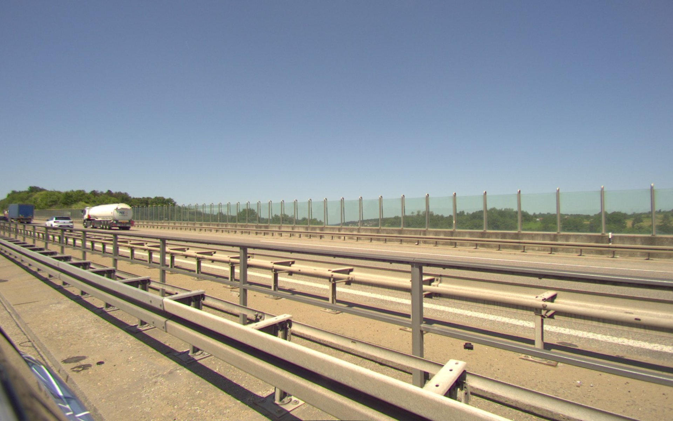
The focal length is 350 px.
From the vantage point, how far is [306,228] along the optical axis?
3294cm

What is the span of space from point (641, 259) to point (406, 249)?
1148cm

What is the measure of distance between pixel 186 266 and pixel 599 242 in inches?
786

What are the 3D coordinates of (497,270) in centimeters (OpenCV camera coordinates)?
(566, 201, 1189)

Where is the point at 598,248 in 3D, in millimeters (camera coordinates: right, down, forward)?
(13297, 1875, 17430)

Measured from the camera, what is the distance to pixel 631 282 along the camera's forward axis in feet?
31.7

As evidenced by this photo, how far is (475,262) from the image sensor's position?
46.6ft

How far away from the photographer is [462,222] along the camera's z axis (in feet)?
76.7

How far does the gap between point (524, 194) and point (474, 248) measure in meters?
4.32

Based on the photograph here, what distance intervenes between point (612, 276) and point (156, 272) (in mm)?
13263

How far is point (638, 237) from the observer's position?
17327 millimetres

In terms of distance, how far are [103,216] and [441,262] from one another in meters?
47.7

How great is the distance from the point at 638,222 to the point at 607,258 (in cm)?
255

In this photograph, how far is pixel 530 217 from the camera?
20.7 meters

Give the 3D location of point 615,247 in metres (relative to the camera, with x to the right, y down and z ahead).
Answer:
(13.91, 1.82, 17.11)

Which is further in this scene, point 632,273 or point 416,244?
point 416,244

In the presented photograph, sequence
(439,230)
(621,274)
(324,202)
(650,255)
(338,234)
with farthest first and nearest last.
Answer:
1. (324,202)
2. (338,234)
3. (439,230)
4. (650,255)
5. (621,274)

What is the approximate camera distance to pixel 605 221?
60.1 ft

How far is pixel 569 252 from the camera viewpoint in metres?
19.1

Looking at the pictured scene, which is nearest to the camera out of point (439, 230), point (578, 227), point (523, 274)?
point (523, 274)

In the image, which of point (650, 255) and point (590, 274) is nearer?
point (590, 274)

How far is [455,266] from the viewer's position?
12731 mm

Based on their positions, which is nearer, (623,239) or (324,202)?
(623,239)
